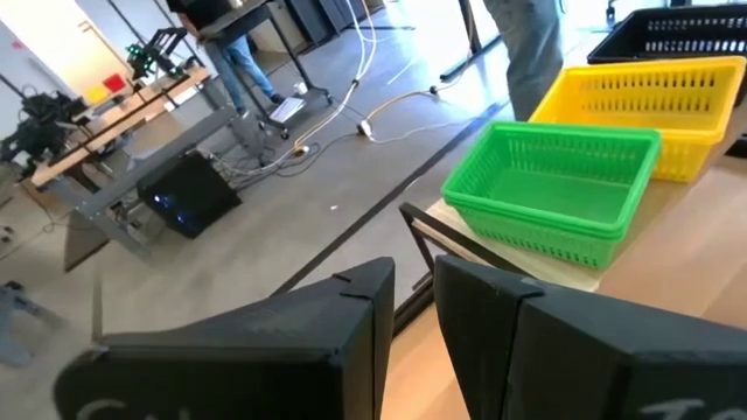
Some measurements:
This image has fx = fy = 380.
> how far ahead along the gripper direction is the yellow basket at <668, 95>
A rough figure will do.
approx. 30 cm
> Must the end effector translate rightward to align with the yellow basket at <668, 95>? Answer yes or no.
yes
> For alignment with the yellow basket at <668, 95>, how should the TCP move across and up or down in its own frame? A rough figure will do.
29 cm to the right / 4 cm up
